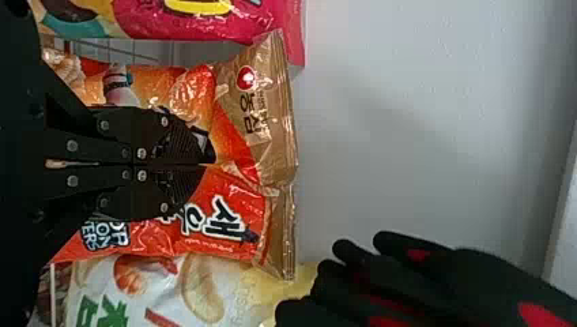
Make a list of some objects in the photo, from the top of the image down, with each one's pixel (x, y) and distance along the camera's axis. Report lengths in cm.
pink snack bag: [240, 21]; 19.5 cm
white yellow snack bag: [192, 289]; 23.4 cm

